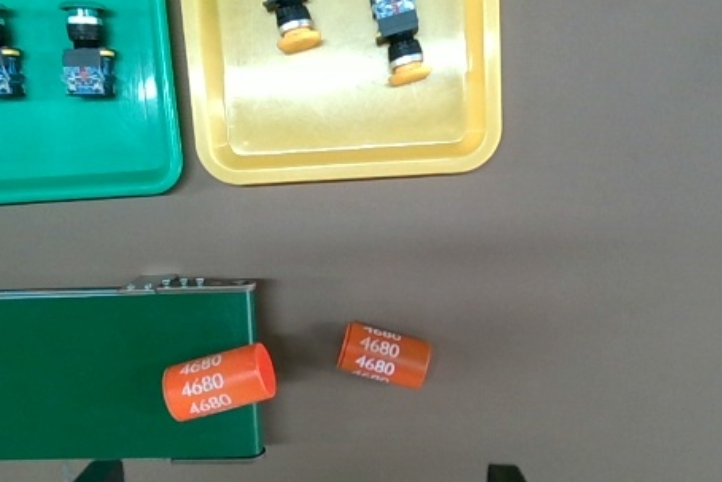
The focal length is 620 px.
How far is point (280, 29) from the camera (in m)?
0.517
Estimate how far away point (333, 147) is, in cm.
55.7
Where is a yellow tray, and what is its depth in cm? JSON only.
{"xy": [307, 116], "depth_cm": 55.3}
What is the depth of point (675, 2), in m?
0.525
